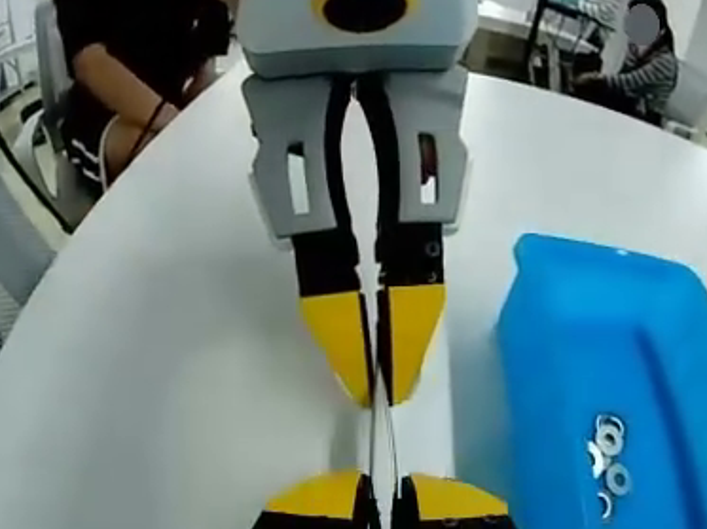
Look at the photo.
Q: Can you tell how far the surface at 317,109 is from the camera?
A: Looks like 0.134 metres.
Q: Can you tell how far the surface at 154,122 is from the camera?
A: Looks like 0.640 metres.
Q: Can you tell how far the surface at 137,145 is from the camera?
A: Looks like 0.648 metres.
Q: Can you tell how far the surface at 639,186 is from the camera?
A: Looks like 0.352 metres.
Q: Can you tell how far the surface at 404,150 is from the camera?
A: Looks like 0.137 metres.
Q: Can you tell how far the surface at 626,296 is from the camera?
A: Looks like 0.182 metres.
